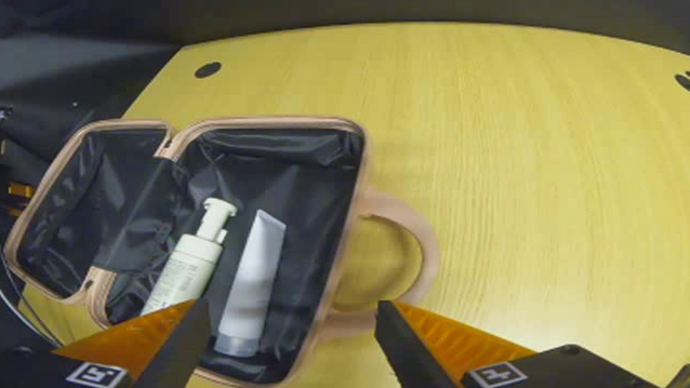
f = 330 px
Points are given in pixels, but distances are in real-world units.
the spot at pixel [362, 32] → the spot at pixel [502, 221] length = 41.5 cm.
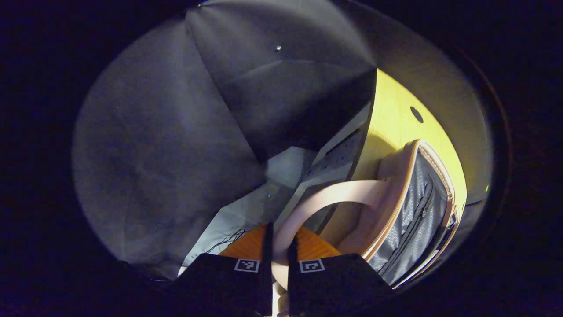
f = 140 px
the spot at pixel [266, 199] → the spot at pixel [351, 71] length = 88.8 cm.
